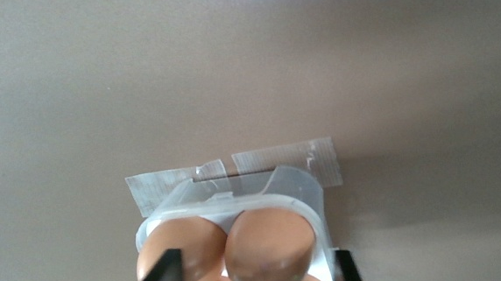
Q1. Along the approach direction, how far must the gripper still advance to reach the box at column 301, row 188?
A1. I'd say 0.013m.

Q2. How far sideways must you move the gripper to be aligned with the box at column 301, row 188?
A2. 0.021m right, more or less.

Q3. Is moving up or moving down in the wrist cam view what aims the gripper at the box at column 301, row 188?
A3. Up.

